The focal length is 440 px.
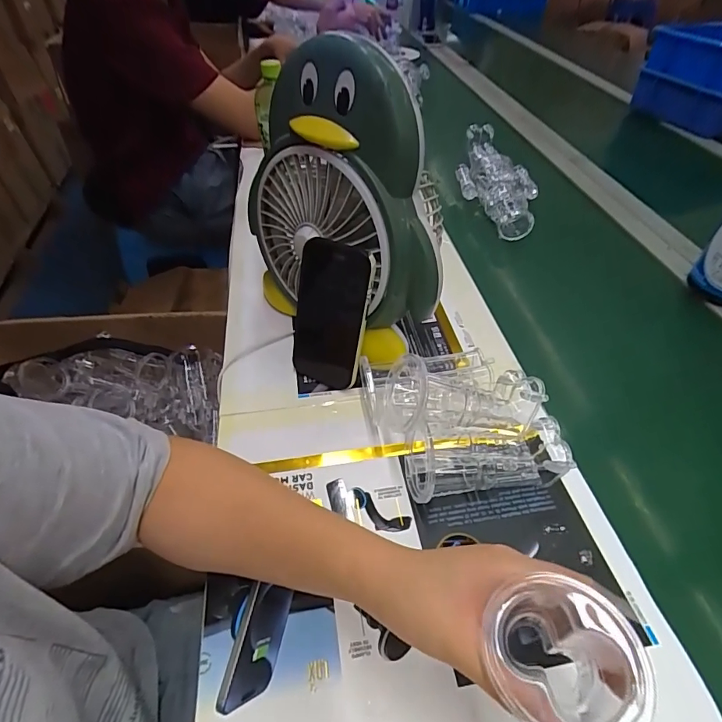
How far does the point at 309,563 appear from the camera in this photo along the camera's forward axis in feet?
0.963

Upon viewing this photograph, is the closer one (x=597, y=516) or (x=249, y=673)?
(x=249, y=673)

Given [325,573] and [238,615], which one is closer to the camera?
[325,573]

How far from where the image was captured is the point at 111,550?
32.3 cm

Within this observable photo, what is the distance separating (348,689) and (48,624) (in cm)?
19.6

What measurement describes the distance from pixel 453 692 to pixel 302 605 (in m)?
0.119

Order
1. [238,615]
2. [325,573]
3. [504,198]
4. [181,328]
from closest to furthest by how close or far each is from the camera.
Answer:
[325,573], [238,615], [504,198], [181,328]

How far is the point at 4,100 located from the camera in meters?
2.007

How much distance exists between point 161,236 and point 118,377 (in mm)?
633

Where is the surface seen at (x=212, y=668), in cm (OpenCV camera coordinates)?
(-10.3, 21.4, 30.7)

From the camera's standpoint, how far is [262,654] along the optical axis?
0.313m

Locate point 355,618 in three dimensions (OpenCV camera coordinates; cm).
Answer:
(-0.4, 19.1, 32.6)

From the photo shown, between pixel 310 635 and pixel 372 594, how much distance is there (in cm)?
9.9

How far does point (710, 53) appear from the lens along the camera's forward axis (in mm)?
892

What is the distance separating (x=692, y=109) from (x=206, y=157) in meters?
1.201

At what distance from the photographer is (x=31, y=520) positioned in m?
0.253

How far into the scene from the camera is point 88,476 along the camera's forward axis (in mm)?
283

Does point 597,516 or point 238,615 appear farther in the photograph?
point 597,516

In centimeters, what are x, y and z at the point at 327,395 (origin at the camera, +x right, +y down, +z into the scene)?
(-3.6, 3.7, 47.3)

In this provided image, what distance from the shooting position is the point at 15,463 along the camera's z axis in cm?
24.0

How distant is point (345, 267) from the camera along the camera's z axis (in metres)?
0.441

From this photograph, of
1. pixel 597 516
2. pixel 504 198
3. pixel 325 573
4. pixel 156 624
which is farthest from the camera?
pixel 504 198

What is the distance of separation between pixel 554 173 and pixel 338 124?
0.594 m
